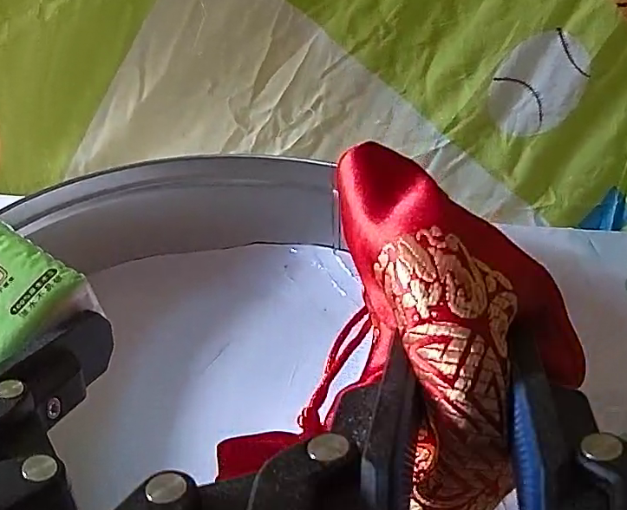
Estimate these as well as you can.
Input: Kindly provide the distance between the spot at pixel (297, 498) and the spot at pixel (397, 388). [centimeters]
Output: The distance is about 3.2 centimeters.
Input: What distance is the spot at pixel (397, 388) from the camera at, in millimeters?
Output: It's about 95 millimeters away.
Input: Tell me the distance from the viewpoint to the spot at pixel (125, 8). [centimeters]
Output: Depth: 29.4 centimeters.
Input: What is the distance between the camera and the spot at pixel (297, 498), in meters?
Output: Roughly 0.071 meters.
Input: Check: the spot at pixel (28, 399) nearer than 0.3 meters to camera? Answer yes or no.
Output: yes
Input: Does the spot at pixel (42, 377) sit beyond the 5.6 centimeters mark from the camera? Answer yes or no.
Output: yes
